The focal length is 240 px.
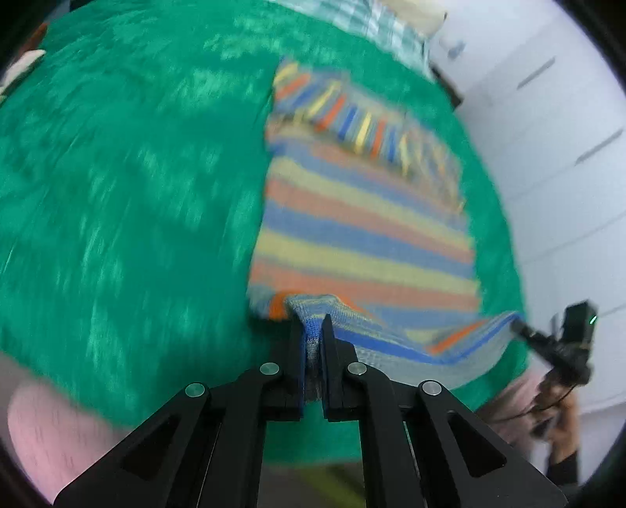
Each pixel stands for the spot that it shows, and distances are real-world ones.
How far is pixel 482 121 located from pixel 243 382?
2091 mm

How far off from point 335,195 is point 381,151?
0.14 meters

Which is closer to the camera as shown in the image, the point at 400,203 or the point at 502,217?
the point at 400,203

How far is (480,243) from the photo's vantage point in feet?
1.35

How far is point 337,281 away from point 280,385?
6.41 inches

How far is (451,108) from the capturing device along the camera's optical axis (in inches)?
29.99

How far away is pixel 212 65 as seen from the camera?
25.2 cm

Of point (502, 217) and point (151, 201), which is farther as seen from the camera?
point (502, 217)

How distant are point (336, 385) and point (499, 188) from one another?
1656 millimetres

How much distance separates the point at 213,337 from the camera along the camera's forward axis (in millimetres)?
166

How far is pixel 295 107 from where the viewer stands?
276mm

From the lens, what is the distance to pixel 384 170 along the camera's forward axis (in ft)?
1.04

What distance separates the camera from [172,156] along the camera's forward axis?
19.1 centimetres

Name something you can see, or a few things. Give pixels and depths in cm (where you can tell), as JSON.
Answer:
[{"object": "white wall", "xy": [548, 117]}, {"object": "checked cloth", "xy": [375, 19]}, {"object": "striped knit sweater", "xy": [363, 231], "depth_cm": 26.3}, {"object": "green bedspread", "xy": [129, 187], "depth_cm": 16.4}]

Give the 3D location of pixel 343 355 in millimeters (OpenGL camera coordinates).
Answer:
(13, -37, -88)

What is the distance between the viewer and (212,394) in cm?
6.5

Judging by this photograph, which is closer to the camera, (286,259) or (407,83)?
(286,259)

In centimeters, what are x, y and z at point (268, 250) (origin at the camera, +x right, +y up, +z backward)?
(-3.6, 0.8, -20.7)
